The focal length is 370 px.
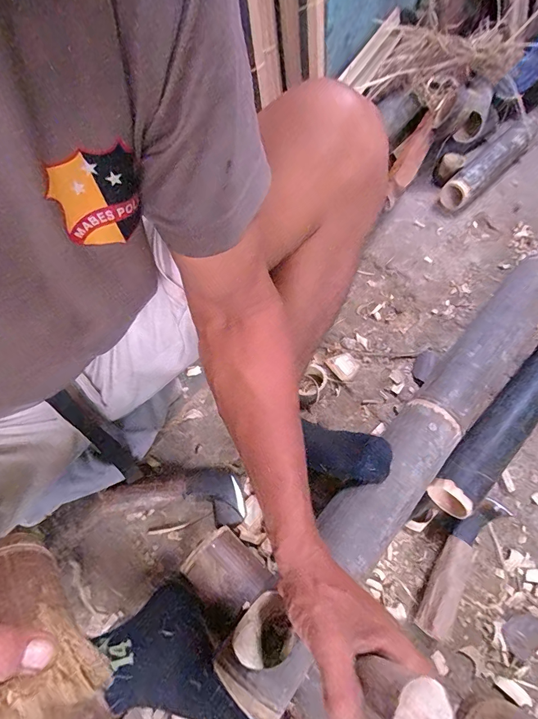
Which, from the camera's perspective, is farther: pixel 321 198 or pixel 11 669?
pixel 321 198

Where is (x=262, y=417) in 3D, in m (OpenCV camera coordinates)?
(-0.006, 0.051, 0.323)

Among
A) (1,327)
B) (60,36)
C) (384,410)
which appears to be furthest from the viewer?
(384,410)

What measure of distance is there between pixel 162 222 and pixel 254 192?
2.59 inches

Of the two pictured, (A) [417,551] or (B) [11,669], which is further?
(A) [417,551]

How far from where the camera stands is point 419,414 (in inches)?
20.99

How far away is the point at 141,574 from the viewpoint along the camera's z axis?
1.708ft

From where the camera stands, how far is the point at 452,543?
0.51 m

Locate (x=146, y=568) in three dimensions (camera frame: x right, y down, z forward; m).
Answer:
(-0.174, 0.298, 0.523)

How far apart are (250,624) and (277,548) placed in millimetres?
212

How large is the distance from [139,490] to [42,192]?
448 mm

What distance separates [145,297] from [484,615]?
0.58 meters

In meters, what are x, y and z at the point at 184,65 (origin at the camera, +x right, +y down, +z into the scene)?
(-0.039, -0.135, 0.176)

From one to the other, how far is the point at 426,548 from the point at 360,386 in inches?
10.72

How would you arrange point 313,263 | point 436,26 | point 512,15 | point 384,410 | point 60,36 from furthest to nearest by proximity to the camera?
point 512,15, point 436,26, point 384,410, point 313,263, point 60,36

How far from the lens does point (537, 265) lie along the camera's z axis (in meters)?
0.74

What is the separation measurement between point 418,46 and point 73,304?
41.05 inches

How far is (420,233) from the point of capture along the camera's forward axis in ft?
2.89

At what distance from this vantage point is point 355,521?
0.46m

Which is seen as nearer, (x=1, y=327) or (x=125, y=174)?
(x=125, y=174)

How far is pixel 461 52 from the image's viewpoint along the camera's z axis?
2.821 feet

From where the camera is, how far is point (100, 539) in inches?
21.26

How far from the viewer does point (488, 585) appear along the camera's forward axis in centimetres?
50.4
